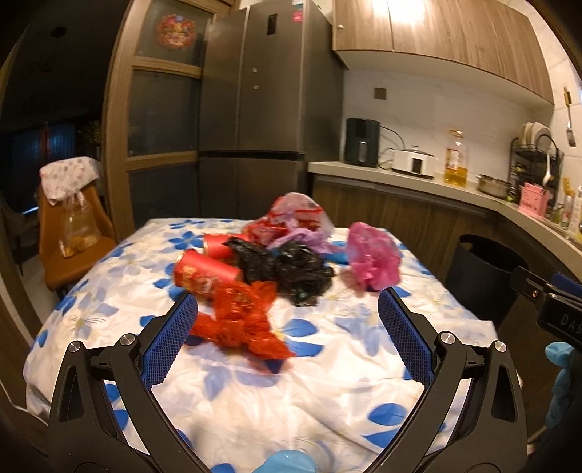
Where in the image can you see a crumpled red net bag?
[240, 320]

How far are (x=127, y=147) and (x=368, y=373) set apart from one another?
132.6 centimetres

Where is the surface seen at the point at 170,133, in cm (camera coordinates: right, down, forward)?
(-73.7, -61.7, 114.9)

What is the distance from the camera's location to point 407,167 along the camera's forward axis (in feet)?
3.470

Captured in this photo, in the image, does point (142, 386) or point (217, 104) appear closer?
point (142, 386)

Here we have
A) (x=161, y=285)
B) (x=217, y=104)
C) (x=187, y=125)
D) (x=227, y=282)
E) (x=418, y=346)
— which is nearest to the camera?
(x=418, y=346)

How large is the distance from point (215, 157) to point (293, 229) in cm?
98.6

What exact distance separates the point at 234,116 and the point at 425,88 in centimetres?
129.4

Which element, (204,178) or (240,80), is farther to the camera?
(204,178)

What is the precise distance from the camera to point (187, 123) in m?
1.237

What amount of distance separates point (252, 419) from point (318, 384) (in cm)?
8.1

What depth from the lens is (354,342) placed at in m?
0.254

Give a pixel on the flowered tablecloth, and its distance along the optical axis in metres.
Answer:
(327,371), 0.213 metres

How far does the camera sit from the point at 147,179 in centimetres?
107.4

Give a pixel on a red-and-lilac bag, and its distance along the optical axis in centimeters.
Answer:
(291, 218), 48.5 centimeters

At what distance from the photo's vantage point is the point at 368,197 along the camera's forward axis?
100.8cm

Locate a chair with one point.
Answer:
[51, 234]

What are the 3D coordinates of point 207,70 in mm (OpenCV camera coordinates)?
(-509, -1018, 1056)

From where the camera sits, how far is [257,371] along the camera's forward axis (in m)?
0.200

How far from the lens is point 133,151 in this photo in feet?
3.106

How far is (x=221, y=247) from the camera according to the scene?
37.5cm

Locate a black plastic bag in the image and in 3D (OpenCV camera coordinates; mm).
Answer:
(287,269), at (-1, 54, 314)

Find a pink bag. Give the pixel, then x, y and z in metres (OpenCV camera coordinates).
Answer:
[373, 257], at (0.133, 0.039, 0.330)
